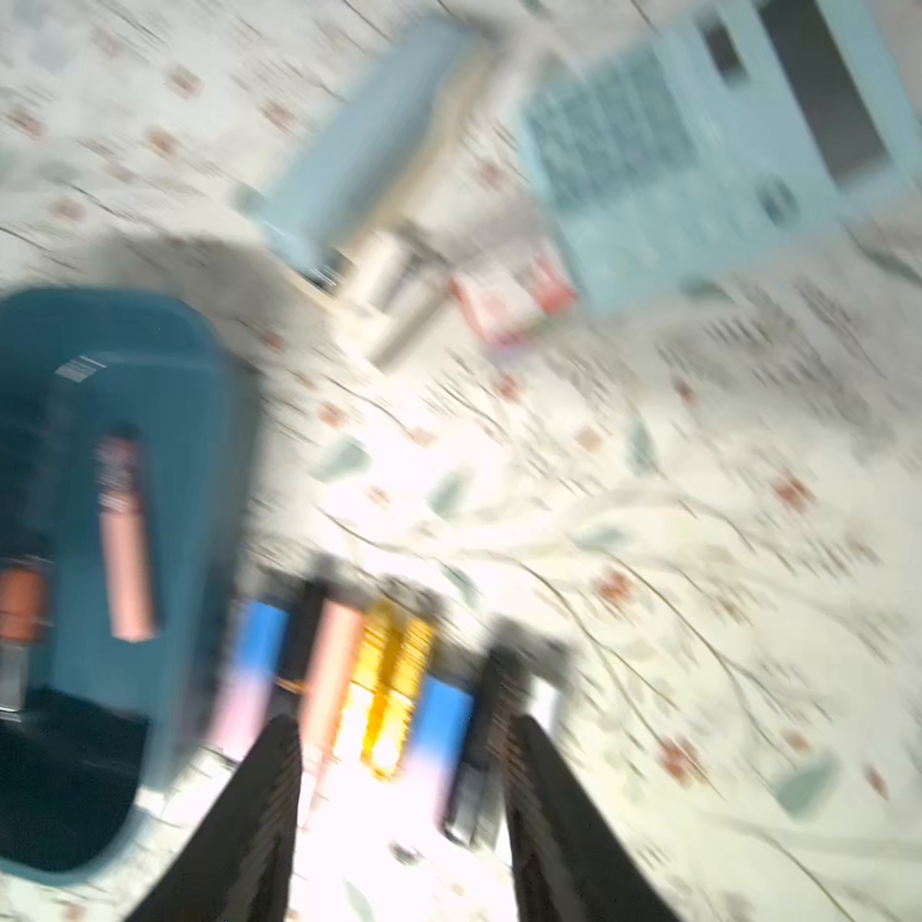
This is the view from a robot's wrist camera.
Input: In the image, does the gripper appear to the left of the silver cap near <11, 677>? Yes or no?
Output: no
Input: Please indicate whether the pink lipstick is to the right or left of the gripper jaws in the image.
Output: left
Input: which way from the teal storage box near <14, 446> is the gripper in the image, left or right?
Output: right
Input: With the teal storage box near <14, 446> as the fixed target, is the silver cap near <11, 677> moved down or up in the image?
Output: up
